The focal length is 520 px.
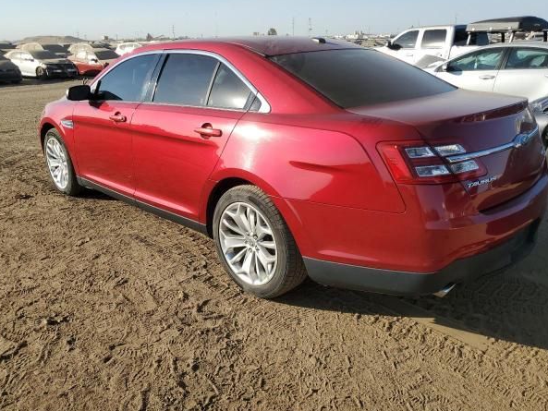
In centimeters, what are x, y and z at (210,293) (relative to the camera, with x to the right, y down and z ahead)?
(-41, 57, 337)

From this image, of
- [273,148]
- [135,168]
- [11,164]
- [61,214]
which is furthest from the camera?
[11,164]

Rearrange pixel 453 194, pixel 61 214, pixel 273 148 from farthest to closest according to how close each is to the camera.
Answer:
1. pixel 61 214
2. pixel 273 148
3. pixel 453 194

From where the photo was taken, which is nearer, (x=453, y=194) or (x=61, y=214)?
(x=453, y=194)

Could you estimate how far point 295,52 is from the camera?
136 inches

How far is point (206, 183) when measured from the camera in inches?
134

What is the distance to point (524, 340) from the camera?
278 centimetres

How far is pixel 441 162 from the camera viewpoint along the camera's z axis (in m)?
2.43

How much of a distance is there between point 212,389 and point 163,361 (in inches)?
13.7

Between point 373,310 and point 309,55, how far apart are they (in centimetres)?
169

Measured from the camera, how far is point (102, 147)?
449cm

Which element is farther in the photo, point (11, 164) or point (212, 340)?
point (11, 164)

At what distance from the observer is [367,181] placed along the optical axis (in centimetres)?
253

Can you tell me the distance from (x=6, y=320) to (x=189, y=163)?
1468 mm

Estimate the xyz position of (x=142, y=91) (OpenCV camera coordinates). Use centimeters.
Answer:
(-104, -90, 414)

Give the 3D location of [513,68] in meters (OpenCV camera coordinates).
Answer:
(4.16, -2.38, 9.09)

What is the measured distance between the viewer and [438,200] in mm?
2414

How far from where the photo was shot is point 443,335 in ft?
9.37

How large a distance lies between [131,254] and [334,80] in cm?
203

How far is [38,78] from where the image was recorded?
2576 cm

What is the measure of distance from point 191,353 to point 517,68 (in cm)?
846

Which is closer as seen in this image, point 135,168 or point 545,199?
point 545,199

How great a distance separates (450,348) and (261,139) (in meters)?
1.52
